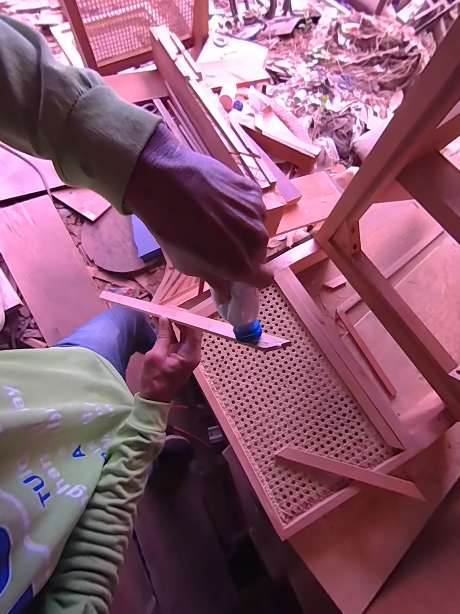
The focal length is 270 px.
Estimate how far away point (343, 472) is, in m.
0.495
